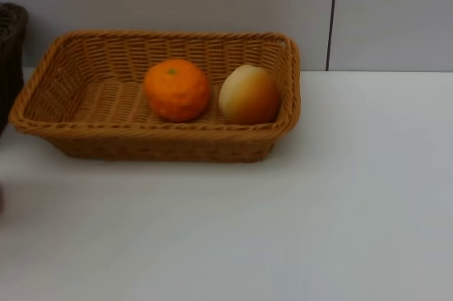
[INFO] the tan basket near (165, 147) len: 30.1 centimetres
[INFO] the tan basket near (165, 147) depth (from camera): 52.8 centimetres
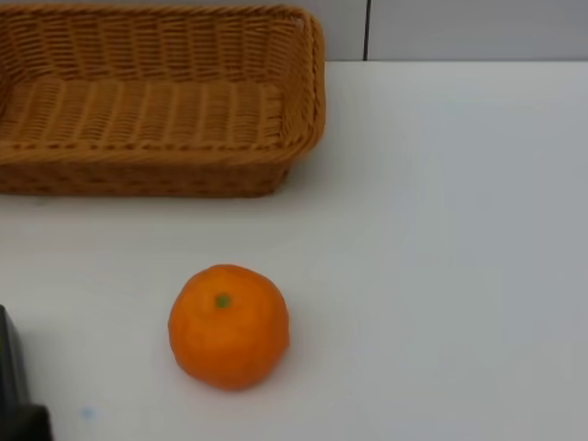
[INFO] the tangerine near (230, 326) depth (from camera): 40.4 centimetres
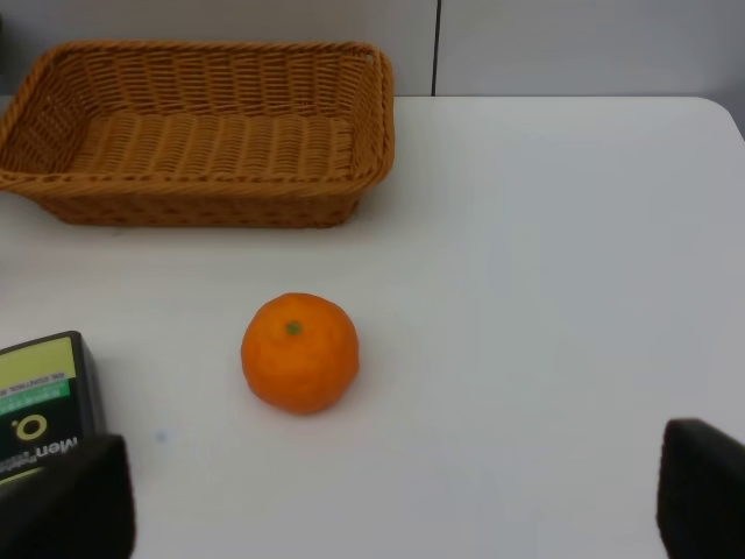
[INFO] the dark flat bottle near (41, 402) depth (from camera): 40.4 centimetres
